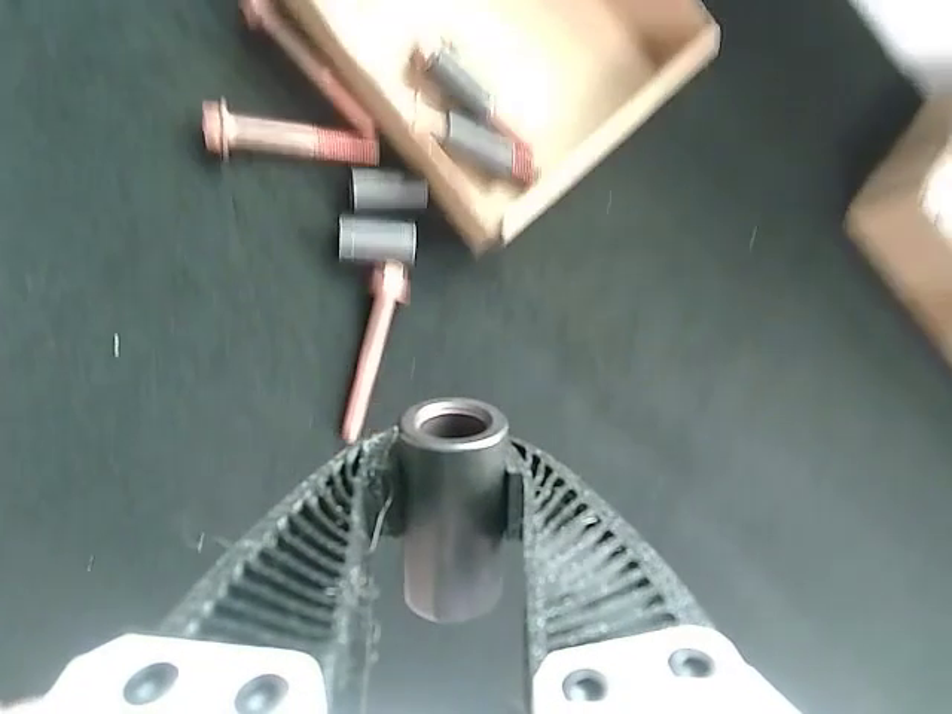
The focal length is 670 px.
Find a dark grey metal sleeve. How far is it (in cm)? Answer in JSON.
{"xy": [438, 564], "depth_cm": 12.4}
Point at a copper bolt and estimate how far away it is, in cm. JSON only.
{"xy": [226, 130], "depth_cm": 31.1}
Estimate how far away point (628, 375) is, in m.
0.377
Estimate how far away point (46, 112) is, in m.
0.299
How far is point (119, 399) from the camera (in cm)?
29.6
